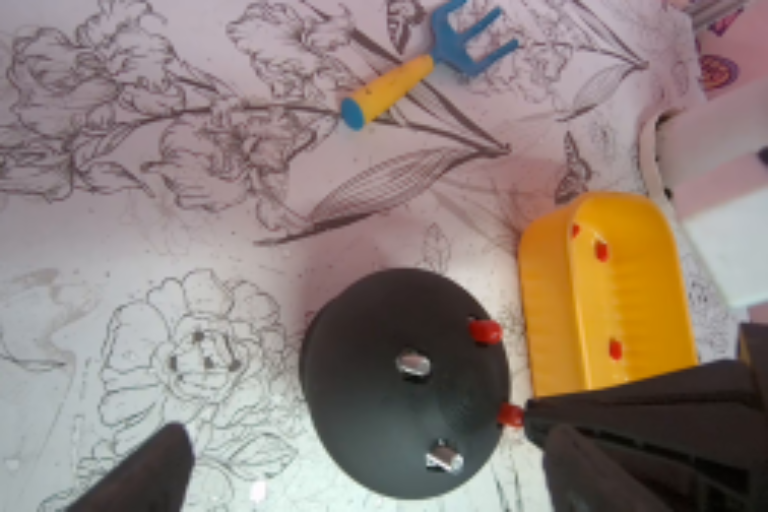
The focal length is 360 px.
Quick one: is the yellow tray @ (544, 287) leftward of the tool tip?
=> No
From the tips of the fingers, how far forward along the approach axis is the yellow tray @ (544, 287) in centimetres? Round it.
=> 21 cm
